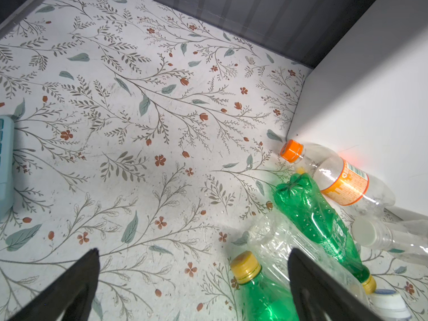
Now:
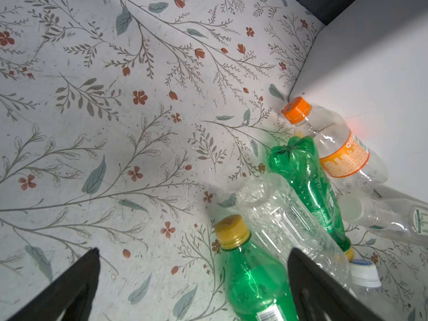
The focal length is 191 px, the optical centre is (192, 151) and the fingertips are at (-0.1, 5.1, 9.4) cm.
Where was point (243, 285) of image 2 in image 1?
[265, 320]
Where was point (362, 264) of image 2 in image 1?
[385, 293]
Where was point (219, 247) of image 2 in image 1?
[237, 283]
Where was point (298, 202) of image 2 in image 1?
[300, 235]
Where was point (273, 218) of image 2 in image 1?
[279, 252]
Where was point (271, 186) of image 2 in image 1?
[274, 223]
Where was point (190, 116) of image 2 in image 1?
[201, 168]
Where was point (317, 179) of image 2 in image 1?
[319, 211]
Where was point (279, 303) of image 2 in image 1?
out of view
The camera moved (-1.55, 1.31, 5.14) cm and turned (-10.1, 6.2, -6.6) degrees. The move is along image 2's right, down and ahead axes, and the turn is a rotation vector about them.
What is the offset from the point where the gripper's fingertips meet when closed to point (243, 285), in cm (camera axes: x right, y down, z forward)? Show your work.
In image 1: (265, 320)
Lens distortion: small, but non-square pixels can throw off triangulation
Depth ≈ 16.3 cm
Right of the camera ≈ 4.3 cm
Down from the camera ≈ 10.7 cm
From the fingertips = (right, down, depth) − fingertips = (4.3, 10.7, 16.3) − (-0.1, 5.1, 9.4) = (4.4, 5.6, 6.9) cm
Between the fingers? no
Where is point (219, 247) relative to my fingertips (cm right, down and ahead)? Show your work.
In image 1: (237, 283)
Lens distortion: small, but non-square pixels can throw off triangulation
Depth ≈ 20.9 cm
Right of the camera ≈ 2.9 cm
Down from the camera ≈ 9.8 cm
From the fingertips = (right, down, depth) − fingertips = (2.9, 9.8, 20.9) − (-0.1, 5.1, 9.4) = (3.0, 4.7, 11.5) cm
Between the fingers? no
